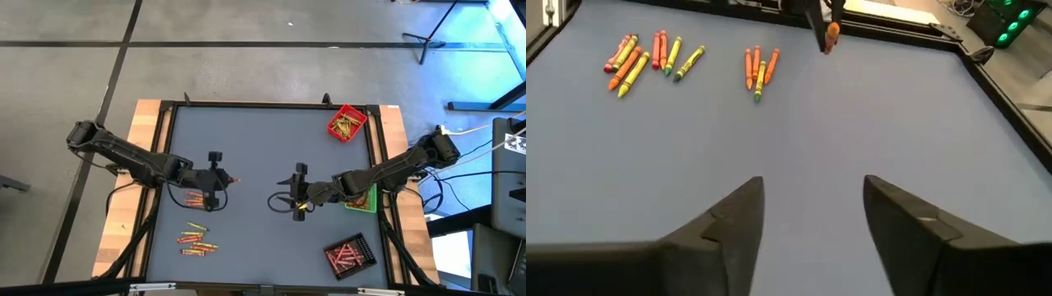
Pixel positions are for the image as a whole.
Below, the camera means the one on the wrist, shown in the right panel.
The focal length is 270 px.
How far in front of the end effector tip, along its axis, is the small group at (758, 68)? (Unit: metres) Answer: 0.324 m
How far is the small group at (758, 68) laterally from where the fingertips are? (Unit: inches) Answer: 2.2 in left
